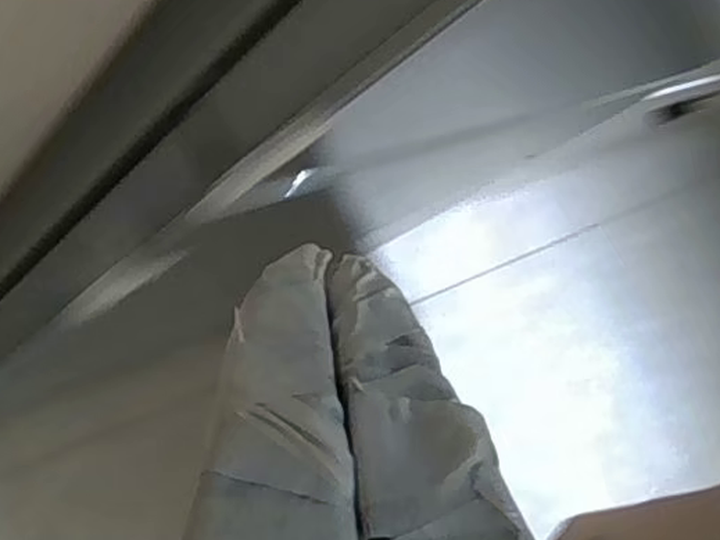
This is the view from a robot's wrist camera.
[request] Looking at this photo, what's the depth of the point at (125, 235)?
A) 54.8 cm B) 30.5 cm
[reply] A
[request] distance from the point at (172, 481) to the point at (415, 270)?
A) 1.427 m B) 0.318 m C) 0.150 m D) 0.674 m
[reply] D
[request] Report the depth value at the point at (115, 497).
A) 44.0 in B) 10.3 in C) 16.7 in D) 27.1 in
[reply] A
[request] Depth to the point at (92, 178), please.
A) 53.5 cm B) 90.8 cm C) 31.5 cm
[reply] A
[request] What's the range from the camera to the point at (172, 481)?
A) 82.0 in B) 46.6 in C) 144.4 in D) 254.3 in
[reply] B
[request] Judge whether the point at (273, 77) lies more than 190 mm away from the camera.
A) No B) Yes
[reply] B
